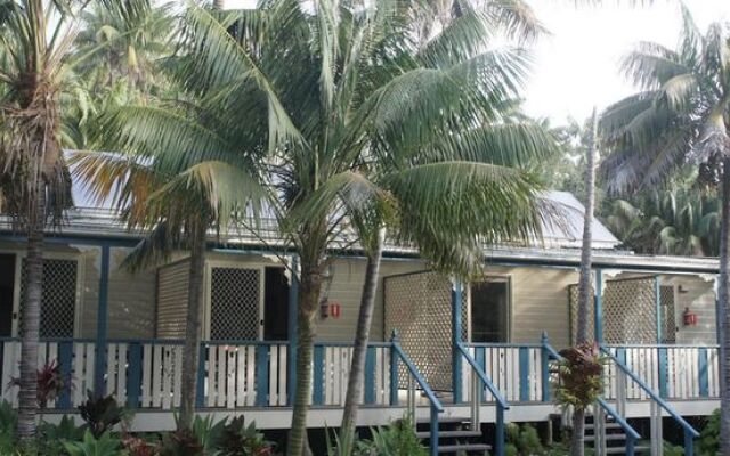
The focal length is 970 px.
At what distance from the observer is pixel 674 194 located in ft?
131

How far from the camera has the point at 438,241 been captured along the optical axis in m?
11.0

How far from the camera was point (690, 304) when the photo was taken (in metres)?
20.7

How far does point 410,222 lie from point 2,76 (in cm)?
485

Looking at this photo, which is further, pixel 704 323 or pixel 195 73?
pixel 704 323

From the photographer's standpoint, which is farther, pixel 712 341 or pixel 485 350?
pixel 712 341

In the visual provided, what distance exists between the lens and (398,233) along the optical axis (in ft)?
36.7

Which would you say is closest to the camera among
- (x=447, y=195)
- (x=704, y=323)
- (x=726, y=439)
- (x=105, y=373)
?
(x=447, y=195)

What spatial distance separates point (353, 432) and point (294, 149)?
12.5 feet

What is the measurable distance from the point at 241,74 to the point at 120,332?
704 centimetres

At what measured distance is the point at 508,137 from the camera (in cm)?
1169

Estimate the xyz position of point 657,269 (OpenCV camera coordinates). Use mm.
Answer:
(5349, 761, 17672)

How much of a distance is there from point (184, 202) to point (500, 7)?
22.2ft

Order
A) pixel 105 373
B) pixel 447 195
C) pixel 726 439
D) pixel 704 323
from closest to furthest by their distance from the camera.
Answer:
pixel 447 195, pixel 105 373, pixel 726 439, pixel 704 323

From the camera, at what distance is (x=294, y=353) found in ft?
45.8

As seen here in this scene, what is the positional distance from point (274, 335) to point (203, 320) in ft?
4.87

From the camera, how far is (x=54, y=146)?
10.7 m

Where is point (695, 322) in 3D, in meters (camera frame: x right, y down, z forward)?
(6.87, 1.96, 20.11)

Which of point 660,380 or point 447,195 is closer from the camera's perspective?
point 447,195

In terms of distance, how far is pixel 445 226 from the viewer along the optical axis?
10531 mm

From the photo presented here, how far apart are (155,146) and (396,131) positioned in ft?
8.63

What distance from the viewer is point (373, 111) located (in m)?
10.6

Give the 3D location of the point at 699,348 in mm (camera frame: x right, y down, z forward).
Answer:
(5990, 2153, 17297)
